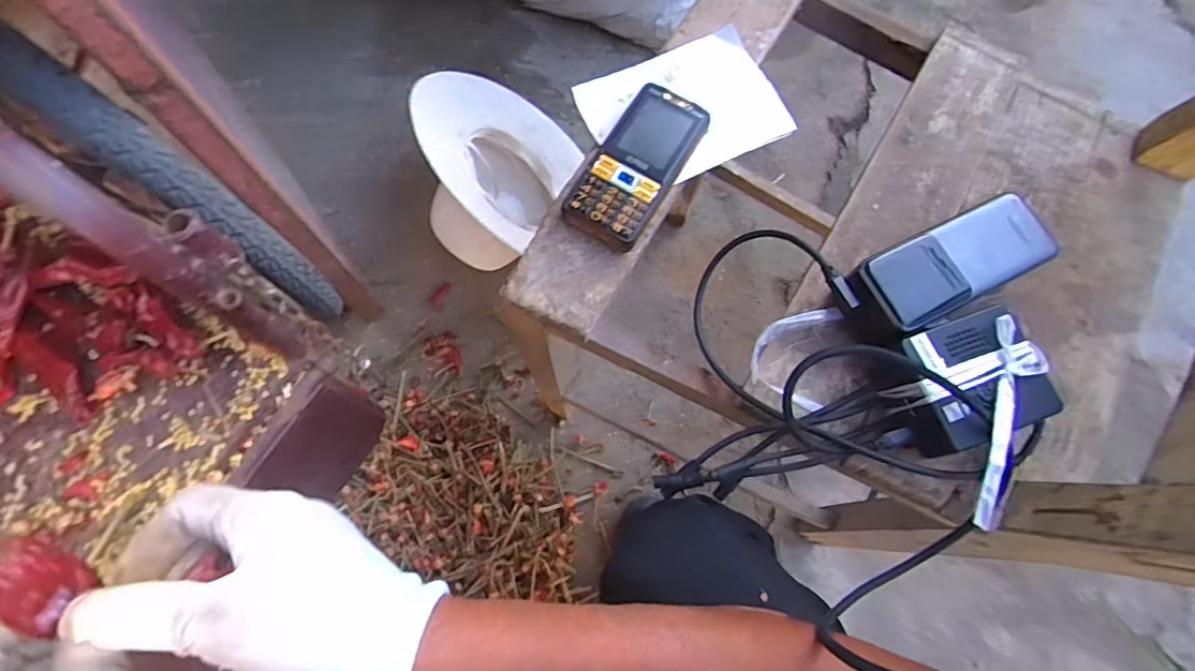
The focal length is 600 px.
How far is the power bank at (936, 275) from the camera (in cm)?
39.8
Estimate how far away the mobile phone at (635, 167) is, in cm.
44.0
